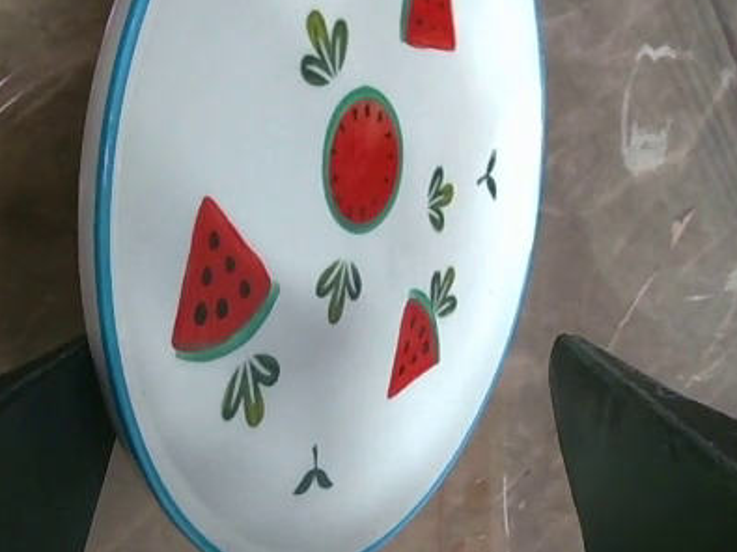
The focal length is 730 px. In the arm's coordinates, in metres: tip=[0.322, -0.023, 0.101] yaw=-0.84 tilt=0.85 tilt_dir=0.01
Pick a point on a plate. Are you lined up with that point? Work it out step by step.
Plate: pixel (314, 140)
Where the gripper would land if it went straight down: (259, 300)
Gap right in the image ~ 0.021 m
Gap up in the image ~ 0.036 m
Image right, in the arm's axes = (cos(yaw), sin(yaw)) = (cos(-0.84), sin(-0.84)) = (0.667, -0.745)
Image up, in the arm's axes = (-sin(yaw), cos(yaw)) = (0.745, 0.667)
Move = gap right * image right + gap up * image up = 0.021 * (0.667, -0.745) + 0.036 * (0.745, 0.667) = (0.041, 0.008) m
Goal = tip + move = (0.322, -0.023) + (0.041, 0.008) = (0.363, -0.015) m
Length of the move = sqrt(0.041**2 + 0.008**2) = 0.042 m
Lined up (within 0.02 m)? 0.042 >= 0.02, so no
